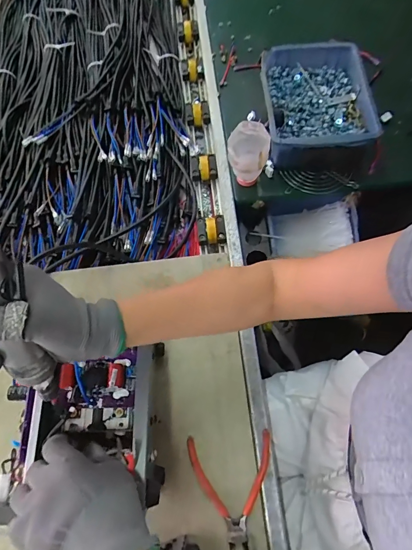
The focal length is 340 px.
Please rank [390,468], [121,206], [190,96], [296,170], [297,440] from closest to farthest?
[390,468], [297,440], [296,170], [121,206], [190,96]

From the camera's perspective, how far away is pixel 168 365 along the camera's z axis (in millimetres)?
516

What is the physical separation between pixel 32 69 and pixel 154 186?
0.517 m

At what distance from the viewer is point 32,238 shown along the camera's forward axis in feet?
2.188

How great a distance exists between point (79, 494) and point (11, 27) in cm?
114.6

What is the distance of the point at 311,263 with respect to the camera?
362 mm

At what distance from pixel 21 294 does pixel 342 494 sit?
45.9 centimetres

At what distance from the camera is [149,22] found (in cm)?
94.8

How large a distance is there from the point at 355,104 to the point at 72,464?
0.702 m

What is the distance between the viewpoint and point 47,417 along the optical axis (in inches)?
14.64

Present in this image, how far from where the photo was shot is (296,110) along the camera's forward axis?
24.90 inches

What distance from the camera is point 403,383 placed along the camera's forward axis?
10.61 inches

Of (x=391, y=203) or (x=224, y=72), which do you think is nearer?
(x=224, y=72)

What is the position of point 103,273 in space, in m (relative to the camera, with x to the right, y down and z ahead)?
(-0.175, -0.003, 0.588)

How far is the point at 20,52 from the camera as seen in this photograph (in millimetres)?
891

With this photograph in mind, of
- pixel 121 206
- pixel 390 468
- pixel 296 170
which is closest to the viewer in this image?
pixel 390 468

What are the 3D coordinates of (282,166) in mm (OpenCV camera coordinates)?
(141, -199, 631)

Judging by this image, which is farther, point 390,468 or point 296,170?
point 296,170

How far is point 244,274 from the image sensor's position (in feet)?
1.248

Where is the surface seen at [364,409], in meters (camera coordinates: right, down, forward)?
(0.137, 0.116, 0.296)

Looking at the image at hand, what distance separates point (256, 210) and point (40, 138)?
510 mm

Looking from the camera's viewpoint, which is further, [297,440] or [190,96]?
[190,96]

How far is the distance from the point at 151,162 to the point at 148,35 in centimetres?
46.6
